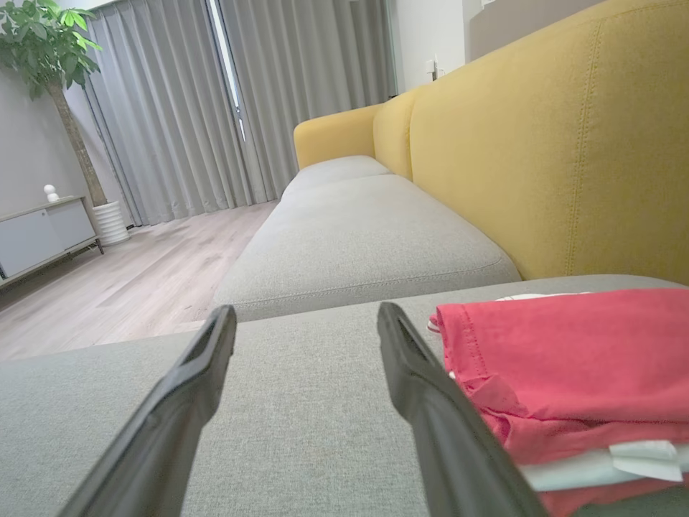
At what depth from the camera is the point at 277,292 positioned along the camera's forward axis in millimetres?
604

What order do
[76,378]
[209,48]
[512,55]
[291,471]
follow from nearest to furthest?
[291,471]
[76,378]
[512,55]
[209,48]

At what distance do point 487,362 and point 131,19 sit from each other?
4.215 meters

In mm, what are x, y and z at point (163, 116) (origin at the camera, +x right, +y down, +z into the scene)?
(-1790, -1409, 3408)

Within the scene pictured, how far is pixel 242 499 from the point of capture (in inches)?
7.74

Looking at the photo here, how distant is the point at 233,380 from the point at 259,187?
3.540m

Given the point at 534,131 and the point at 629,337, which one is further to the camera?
the point at 534,131

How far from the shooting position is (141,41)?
126.02 inches

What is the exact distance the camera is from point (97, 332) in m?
1.332

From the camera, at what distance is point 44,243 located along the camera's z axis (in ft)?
7.030

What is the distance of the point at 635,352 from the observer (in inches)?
8.25

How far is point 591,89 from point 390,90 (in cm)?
322.9

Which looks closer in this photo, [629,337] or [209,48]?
[629,337]

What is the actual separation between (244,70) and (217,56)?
27.3 centimetres

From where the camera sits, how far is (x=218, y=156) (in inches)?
139.64

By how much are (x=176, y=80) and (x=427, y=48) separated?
2410 millimetres

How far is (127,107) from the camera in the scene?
132.45 inches

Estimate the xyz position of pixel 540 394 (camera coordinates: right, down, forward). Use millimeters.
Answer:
(104, 73, 194)

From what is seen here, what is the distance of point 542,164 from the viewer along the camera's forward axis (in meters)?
0.565

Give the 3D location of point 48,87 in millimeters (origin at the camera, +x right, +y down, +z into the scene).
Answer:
(-2383, -1394, 2639)

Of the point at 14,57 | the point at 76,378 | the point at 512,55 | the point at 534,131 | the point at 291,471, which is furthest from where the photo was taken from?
the point at 14,57

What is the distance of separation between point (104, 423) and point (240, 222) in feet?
9.209

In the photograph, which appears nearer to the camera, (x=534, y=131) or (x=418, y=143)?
(x=534, y=131)
